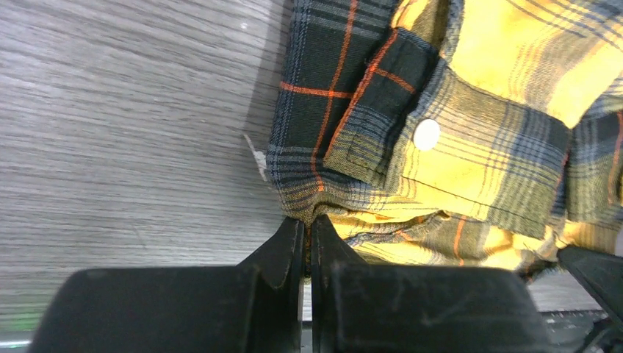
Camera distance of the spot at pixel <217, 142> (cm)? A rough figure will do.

Approximately 13 centimeters

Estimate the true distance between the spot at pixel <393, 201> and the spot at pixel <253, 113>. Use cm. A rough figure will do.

Approximately 7 centimeters

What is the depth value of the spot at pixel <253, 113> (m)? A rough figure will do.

Approximately 0.13 meters

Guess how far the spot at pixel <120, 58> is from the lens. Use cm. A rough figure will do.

Approximately 10 centimeters

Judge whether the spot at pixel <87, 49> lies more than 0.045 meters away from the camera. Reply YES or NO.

YES

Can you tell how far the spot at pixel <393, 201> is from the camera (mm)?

Approximately 144 millimeters

